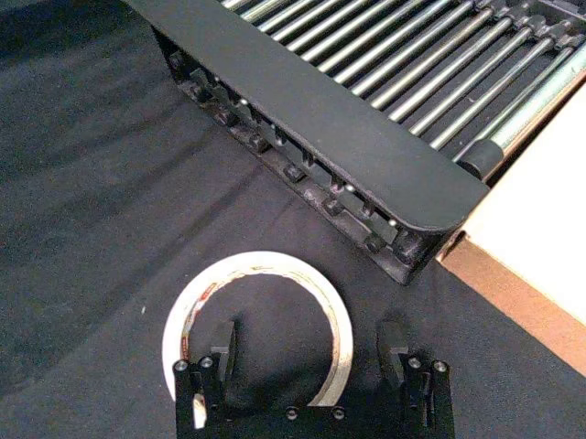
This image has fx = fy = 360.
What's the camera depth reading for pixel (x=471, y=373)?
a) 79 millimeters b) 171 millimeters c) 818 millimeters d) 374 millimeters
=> b
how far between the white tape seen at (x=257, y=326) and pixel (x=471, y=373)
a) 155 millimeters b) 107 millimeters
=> b
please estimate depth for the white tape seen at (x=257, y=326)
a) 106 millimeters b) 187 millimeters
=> b
